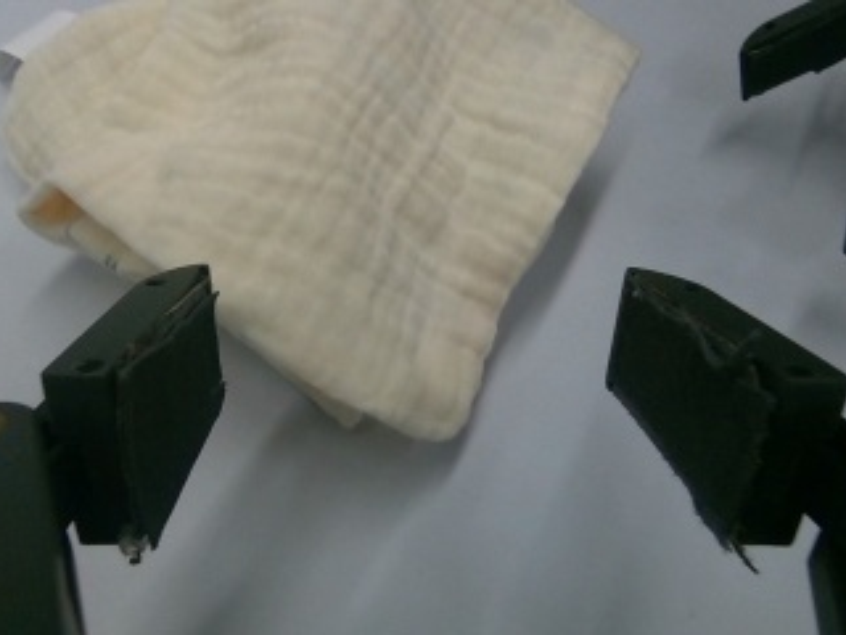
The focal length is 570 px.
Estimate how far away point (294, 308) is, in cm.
11.1
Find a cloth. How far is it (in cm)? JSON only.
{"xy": [334, 146], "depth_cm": 12.4}
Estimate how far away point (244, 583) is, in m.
0.121
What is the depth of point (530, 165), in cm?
14.7
